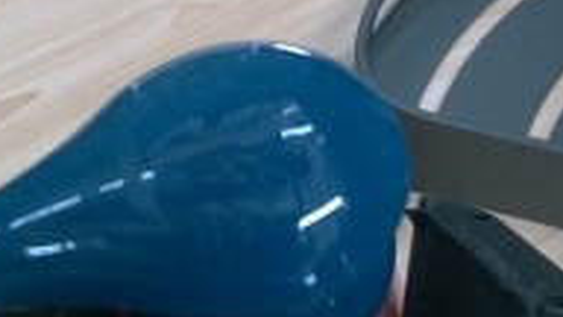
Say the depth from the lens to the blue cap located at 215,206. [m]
I'd estimate 0.079 m.
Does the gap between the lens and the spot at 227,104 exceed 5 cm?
Yes
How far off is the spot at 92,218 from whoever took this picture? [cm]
I'd estimate 7.6 cm.
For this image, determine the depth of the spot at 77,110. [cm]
The depth is 24.9 cm.
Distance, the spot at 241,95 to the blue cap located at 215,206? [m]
roughly 0.016 m
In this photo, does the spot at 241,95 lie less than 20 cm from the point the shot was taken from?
Yes
